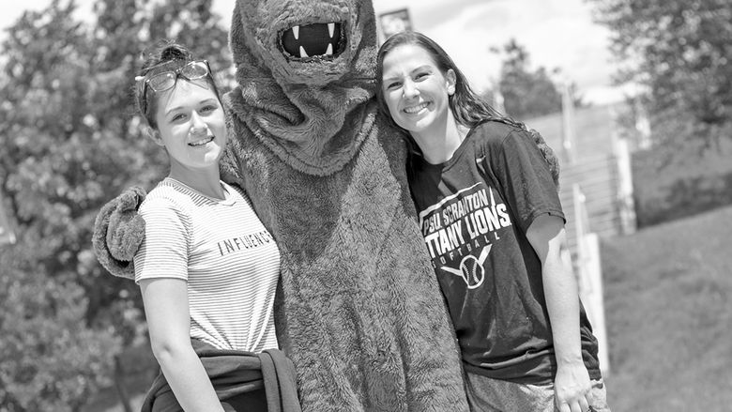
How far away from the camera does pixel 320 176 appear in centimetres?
305

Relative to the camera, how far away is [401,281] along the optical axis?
3.02 meters

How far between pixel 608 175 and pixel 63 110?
35.2ft

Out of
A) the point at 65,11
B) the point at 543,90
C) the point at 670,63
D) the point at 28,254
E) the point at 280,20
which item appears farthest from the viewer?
the point at 543,90

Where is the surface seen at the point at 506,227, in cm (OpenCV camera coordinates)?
(50, 8, 296)

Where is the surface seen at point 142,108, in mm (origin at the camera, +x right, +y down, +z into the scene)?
(-767, -335, 2877)

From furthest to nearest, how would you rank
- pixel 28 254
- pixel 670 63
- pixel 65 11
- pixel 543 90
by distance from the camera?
1. pixel 543 90
2. pixel 670 63
3. pixel 65 11
4. pixel 28 254

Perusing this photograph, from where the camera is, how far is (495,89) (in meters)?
30.2

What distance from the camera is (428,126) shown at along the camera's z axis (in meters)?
3.09

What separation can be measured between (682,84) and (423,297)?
14.4m

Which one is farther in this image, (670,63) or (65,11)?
(670,63)

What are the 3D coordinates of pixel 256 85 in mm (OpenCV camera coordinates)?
(-406, -446, 3119)

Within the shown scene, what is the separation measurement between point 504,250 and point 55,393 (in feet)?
25.5

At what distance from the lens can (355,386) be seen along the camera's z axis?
9.95ft

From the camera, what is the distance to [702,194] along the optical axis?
17.7 meters

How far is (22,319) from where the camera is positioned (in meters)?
9.33

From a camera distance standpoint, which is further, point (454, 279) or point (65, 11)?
point (65, 11)

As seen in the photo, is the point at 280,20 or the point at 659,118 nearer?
the point at 280,20

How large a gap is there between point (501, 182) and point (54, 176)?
940 cm

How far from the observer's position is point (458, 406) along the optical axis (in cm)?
301

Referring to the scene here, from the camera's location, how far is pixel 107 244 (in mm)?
2707

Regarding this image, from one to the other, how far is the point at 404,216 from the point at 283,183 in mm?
456

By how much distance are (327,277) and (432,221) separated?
0.44 meters
